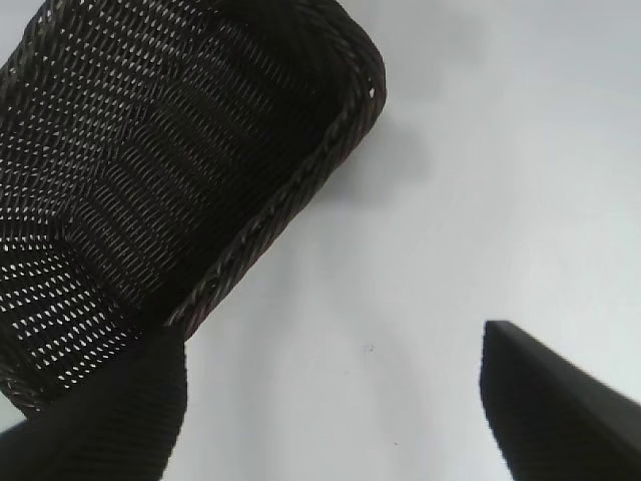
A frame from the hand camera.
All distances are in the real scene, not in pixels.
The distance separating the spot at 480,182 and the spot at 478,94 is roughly 2.3 in.
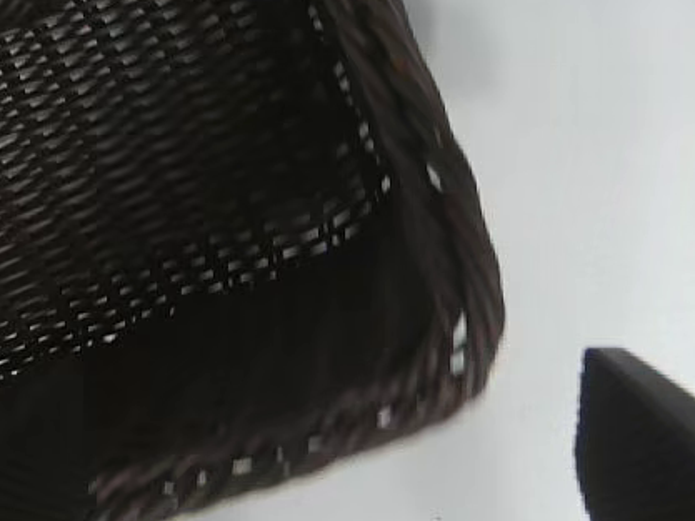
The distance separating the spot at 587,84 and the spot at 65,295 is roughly 9.0 in.
